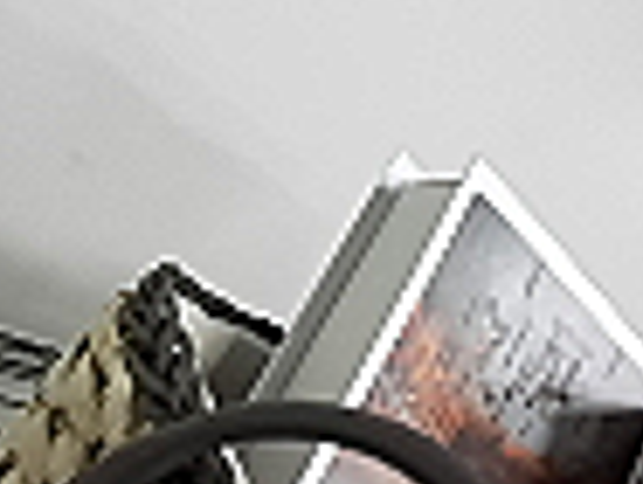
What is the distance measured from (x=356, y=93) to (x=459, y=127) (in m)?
0.128

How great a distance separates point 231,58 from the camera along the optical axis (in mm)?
488

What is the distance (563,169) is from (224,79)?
41.7 cm

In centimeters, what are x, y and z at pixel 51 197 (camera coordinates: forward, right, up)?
(48.7, -20.4, 3.3)

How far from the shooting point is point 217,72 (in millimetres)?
490

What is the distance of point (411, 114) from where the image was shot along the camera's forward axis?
23.00 inches

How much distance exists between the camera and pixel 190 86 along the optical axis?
0.486 meters

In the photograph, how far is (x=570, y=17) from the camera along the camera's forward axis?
598 millimetres

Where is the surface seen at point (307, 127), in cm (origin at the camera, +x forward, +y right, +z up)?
(54.9, -1.1, 9.8)

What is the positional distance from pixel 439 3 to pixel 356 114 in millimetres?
115

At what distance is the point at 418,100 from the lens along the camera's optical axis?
579 millimetres

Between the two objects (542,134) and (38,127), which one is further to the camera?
(542,134)

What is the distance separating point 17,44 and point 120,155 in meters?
0.102

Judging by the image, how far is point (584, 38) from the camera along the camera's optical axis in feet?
2.028

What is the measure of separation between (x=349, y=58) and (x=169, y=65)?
148mm

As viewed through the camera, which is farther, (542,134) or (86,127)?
(542,134)

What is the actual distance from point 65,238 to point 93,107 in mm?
113

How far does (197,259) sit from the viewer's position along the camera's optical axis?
576mm

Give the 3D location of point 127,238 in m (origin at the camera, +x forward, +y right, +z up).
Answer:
(0.533, -0.162, 0.002)

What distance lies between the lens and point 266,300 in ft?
2.106

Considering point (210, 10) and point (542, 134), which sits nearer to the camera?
point (210, 10)
